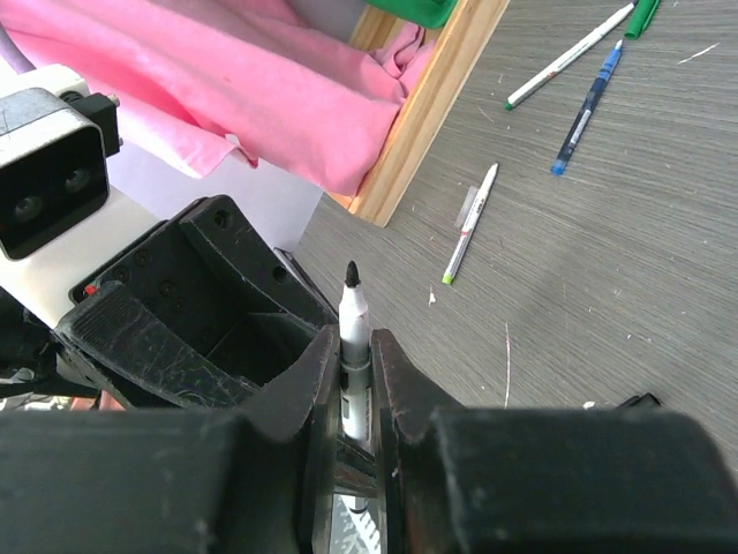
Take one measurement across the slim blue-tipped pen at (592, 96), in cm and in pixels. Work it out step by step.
Actual size ≈ 12.2 cm
Edges: (554, 174), (622, 39)
Size in the image = √((622 − 554)² + (174 − 39)²) = 151 px
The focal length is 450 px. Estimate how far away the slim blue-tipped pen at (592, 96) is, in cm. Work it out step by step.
Distance from the camera = focal length × actual size / size in the image = 450 × 12.2 / 151 = 36.4 cm
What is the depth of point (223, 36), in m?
0.420
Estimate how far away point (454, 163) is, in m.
0.499
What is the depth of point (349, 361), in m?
0.131
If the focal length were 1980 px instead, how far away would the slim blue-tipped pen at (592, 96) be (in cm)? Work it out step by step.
Distance from the camera = focal length × actual size / size in the image = 1980 × 12.2 / 151 = 160.0 cm
